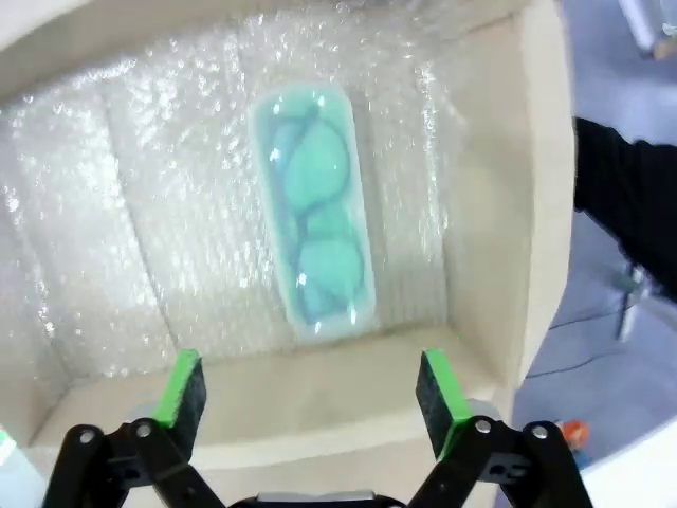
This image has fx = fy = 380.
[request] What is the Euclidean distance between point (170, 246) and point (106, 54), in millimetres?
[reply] 138
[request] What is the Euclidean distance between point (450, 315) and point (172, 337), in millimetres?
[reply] 212
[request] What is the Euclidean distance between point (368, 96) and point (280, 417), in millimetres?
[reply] 203
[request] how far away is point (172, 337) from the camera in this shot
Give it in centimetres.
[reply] 27.4
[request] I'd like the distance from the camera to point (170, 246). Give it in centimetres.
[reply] 24.9
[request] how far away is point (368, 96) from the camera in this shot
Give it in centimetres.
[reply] 22.1
